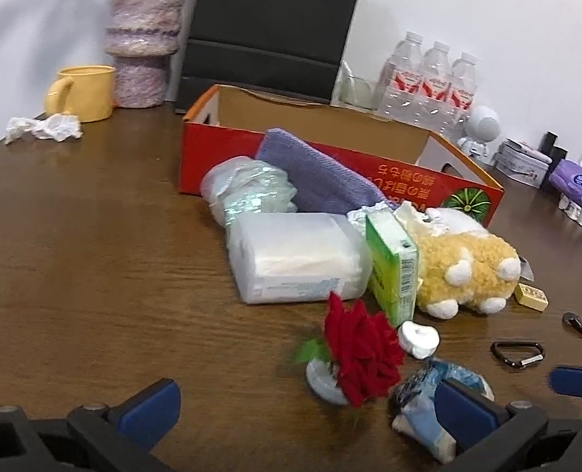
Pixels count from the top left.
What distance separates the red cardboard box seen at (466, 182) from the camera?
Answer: Roughly 0.374 meters.
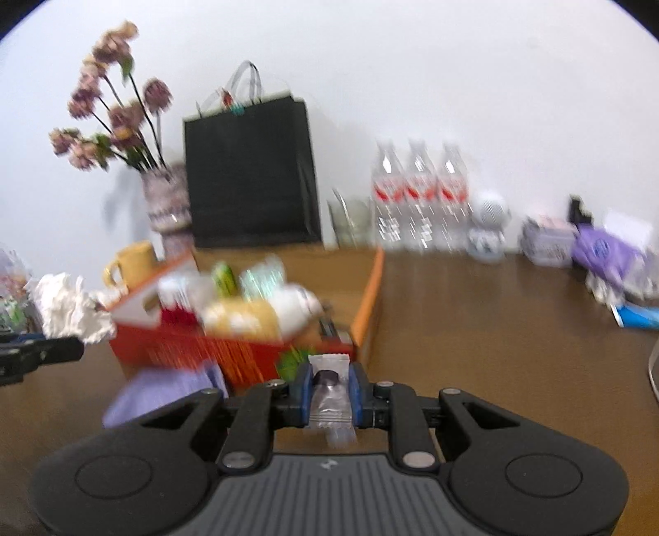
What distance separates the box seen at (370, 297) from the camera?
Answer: Roughly 0.289 meters.
